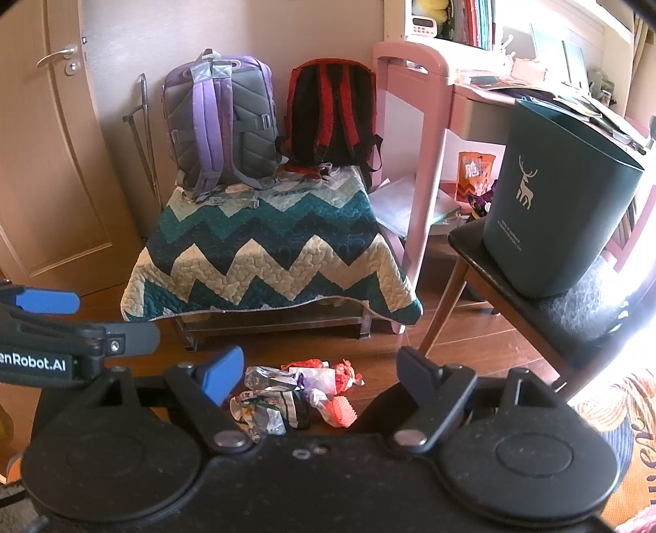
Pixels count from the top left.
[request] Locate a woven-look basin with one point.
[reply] No woven-look basin in this image
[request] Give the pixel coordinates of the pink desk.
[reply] (435, 124)
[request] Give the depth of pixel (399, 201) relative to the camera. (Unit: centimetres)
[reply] 97.5 cm
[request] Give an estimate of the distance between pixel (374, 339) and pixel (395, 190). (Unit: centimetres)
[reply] 51.1 cm
